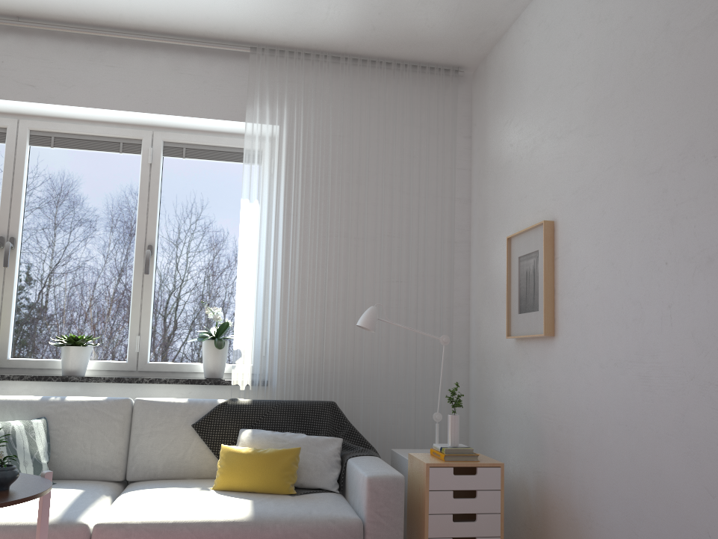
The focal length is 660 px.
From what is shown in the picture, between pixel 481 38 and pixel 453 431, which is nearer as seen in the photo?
pixel 453 431

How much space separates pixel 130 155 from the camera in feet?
13.3

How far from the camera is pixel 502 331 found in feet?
11.6

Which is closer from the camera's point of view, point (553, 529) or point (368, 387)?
point (553, 529)

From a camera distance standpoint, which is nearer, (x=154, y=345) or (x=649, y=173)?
(x=649, y=173)

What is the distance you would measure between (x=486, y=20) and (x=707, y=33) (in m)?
1.70

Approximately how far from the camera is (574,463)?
8.87 feet

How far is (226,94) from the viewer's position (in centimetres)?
395

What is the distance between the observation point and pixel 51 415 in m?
3.22

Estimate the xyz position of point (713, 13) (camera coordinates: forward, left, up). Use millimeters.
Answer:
(2044, -1088, 787)

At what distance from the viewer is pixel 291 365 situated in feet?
12.2

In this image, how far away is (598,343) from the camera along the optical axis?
102 inches

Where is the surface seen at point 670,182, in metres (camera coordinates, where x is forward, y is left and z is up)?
(2.20, -1.03, 0.29)

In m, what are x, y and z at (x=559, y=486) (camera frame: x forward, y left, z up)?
(2.81, -0.86, -0.93)

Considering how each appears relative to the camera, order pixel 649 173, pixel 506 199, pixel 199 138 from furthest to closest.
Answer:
1. pixel 199 138
2. pixel 506 199
3. pixel 649 173

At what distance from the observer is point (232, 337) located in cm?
380

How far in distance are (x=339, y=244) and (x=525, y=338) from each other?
124 cm

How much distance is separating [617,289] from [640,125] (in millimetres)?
601

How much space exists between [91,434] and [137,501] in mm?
635

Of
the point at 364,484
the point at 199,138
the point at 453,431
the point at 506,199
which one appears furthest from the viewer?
the point at 199,138

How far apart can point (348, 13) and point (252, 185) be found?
1.07m

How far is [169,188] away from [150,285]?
0.61m

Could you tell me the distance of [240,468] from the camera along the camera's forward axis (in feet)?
9.67
